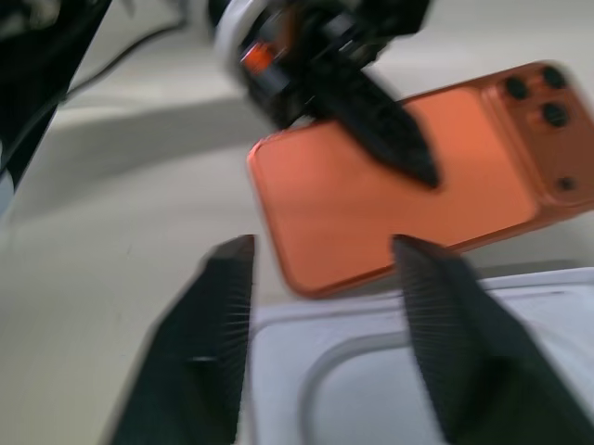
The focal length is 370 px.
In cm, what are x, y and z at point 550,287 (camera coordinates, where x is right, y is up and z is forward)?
(12.5, -3.2, 17.4)

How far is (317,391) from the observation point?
142 mm

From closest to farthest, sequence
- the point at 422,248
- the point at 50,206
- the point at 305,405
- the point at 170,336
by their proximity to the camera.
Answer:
1. the point at 170,336
2. the point at 422,248
3. the point at 305,405
4. the point at 50,206

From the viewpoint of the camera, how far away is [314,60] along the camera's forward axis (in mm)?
164

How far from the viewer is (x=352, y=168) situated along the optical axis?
159mm

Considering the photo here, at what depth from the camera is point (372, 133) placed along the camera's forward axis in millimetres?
157

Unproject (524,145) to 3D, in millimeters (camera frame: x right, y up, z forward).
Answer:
(108, 36, 168)

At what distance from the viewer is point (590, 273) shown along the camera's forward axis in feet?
0.594

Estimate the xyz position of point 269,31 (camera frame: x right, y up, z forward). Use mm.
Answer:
(-10, 86, 163)

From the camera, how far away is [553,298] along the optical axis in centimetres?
17.1

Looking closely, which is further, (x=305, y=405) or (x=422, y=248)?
(x=305, y=405)

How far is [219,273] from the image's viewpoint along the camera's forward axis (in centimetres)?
7.5

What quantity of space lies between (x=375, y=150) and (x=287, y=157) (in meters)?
0.038

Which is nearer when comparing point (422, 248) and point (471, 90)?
point (422, 248)

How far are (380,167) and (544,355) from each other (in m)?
0.109

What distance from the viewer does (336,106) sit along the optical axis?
0.531 feet

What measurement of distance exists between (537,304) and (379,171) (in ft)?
0.321

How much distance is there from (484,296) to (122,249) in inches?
6.83

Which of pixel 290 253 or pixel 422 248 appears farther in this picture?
pixel 290 253

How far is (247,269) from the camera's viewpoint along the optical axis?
8.6cm

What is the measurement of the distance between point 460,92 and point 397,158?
0.056 meters

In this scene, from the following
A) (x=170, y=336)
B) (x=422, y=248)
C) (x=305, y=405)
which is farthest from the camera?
(x=305, y=405)

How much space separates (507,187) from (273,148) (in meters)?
0.106
